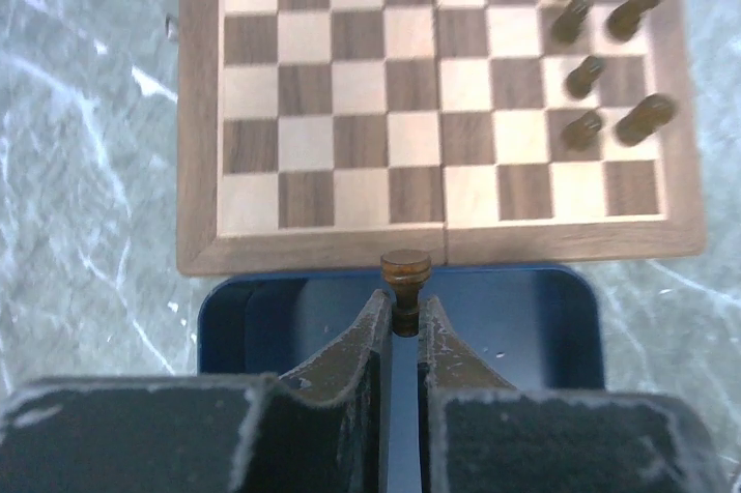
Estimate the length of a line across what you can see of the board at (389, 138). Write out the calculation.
Actual span ≈ 28.7 cm
Endpoints: (177, 138), (695, 138)
Span in the image = 695 - 177 = 518 px
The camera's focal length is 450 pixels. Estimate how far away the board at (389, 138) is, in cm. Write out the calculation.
Distance from the camera = focal length × actual span / span in the image = 450 × 28.7 / 518 = 24.9 cm
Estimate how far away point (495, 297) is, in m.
0.258
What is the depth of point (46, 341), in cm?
25.4
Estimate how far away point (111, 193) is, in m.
0.263
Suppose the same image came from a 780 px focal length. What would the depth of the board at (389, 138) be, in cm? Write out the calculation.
Distance from the camera = focal length × actual span / span in the image = 780 × 28.7 / 518 = 43.2 cm
